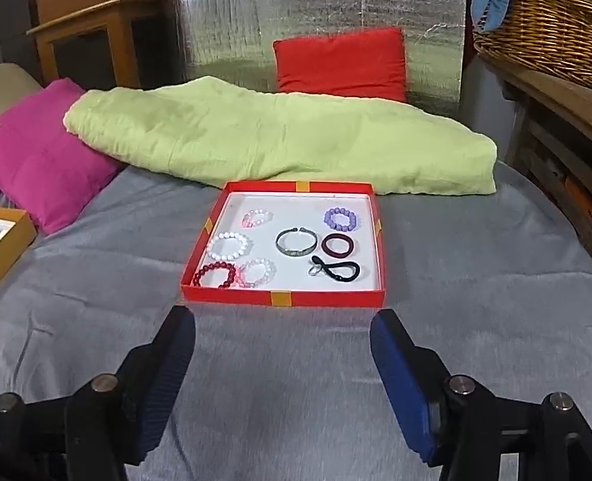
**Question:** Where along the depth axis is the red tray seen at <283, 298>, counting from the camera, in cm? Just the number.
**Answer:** 45

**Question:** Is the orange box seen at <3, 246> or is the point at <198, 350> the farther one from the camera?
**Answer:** orange box seen at <3, 246>

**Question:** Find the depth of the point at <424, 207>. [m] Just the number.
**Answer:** 0.64

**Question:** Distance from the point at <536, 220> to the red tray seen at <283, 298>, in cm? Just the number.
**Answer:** 50

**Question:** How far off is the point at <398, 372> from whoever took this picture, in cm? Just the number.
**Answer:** 9

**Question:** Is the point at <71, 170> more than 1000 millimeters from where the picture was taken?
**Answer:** No

